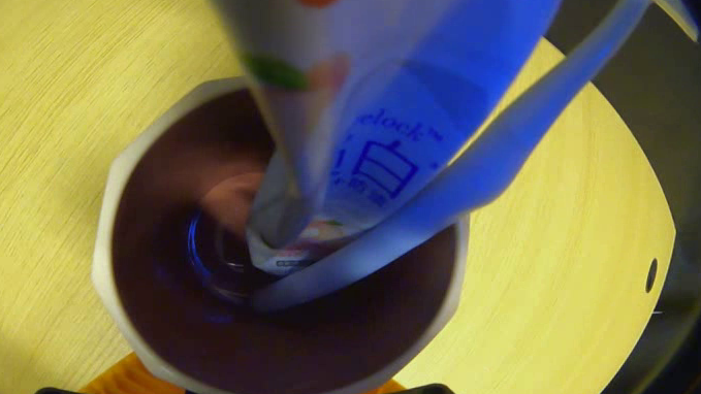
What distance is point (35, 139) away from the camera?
0.451 ft

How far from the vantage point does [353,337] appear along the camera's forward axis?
3.13 inches

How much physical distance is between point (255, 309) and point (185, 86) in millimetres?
154

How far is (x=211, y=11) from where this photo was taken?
18.6 centimetres

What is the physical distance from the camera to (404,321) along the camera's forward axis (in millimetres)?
74

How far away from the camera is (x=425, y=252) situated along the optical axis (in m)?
0.08

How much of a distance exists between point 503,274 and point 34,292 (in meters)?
0.30

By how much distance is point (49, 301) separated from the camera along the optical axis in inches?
5.05

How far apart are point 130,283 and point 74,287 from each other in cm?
14.3

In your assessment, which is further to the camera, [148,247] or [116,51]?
[116,51]

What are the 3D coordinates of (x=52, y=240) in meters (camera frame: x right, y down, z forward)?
(-0.169, 0.035, 0.135)

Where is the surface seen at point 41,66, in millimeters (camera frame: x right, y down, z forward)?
(-212, -109, 143)

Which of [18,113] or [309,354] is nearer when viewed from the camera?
[309,354]

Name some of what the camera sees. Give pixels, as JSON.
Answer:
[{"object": "toothpaste", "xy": [401, 33]}]

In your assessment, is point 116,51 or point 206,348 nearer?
point 206,348

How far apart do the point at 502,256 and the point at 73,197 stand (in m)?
0.28

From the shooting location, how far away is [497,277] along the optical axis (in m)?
0.21

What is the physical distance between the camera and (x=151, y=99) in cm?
16.6
